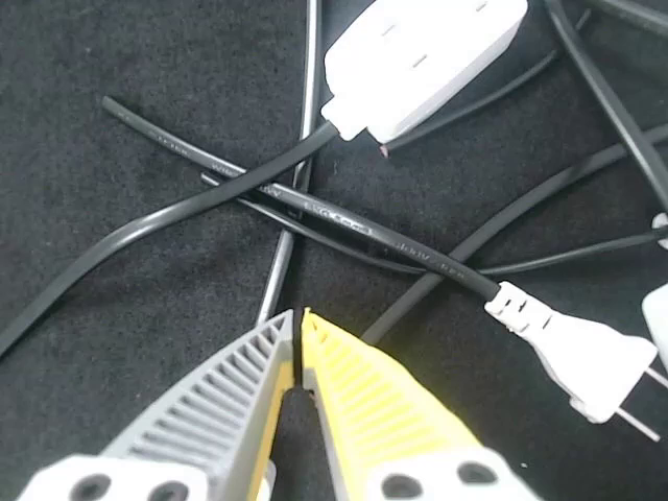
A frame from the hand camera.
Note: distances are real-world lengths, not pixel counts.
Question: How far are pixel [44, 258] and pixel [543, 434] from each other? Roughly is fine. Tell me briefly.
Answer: About 15 centimetres, straight-line.

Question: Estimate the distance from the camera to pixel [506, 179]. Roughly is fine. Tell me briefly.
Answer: 14 centimetres from the camera.

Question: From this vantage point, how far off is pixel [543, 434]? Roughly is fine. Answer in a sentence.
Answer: I'd say 13 centimetres.

